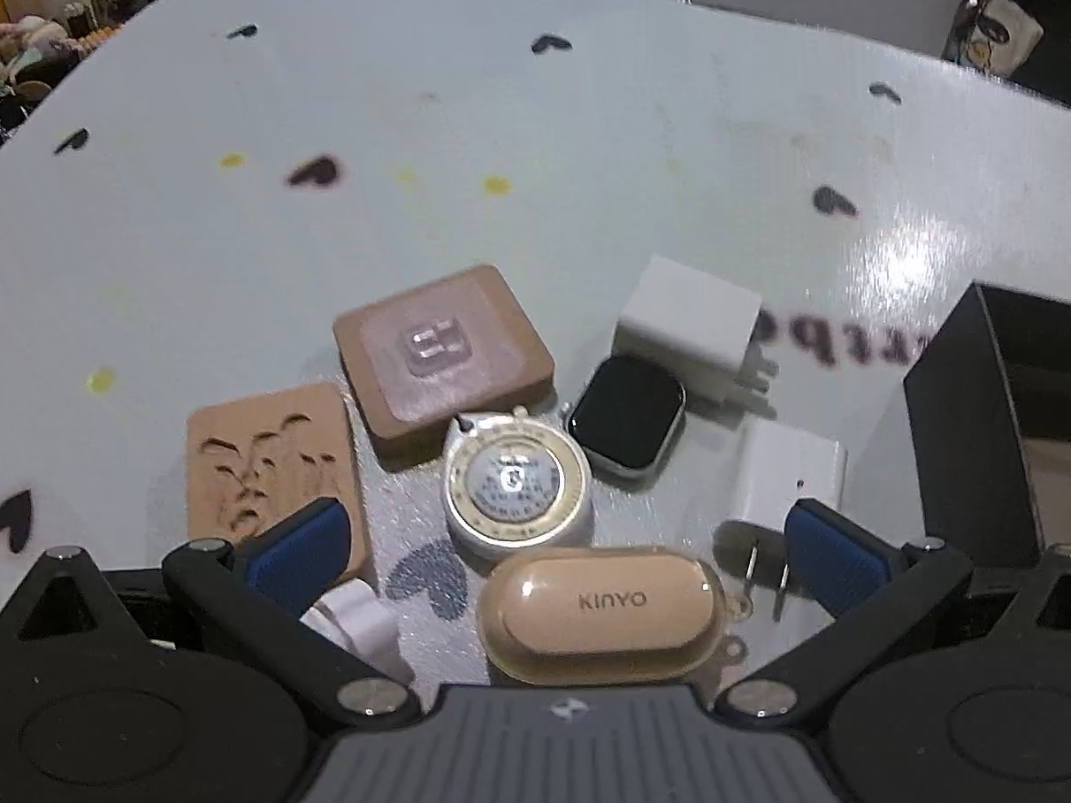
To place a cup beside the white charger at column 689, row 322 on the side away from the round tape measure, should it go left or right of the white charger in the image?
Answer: Right.
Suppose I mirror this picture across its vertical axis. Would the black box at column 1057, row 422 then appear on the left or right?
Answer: Left.
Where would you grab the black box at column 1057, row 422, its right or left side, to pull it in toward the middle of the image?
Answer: Left.
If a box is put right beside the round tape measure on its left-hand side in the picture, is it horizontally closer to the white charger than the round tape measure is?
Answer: No.
